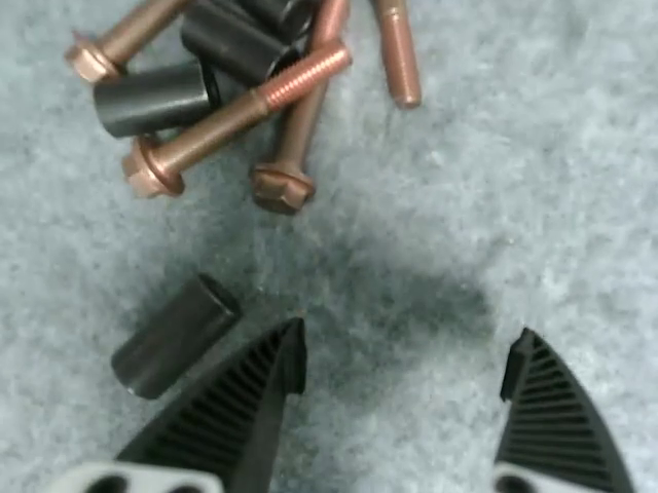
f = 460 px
object width the loose sleeve:
17 millimetres
